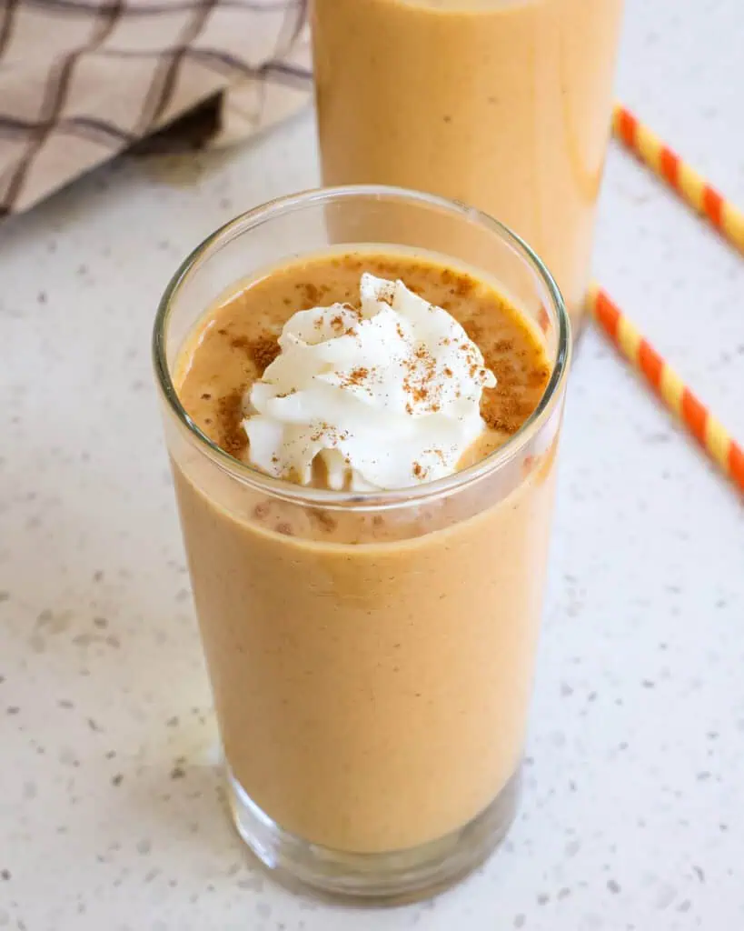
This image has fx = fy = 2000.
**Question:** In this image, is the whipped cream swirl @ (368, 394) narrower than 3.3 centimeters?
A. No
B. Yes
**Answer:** A.

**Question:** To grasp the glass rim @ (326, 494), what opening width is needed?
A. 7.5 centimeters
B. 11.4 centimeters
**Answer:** A.

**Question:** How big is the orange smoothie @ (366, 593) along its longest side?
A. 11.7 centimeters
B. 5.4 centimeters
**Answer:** A.

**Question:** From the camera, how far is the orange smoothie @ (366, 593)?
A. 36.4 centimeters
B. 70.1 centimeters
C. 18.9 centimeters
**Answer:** A.

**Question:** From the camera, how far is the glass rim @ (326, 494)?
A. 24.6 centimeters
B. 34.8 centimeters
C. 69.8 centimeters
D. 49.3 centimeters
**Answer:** B.

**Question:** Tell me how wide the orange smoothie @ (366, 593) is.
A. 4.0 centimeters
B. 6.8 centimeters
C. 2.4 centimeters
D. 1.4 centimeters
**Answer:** B.

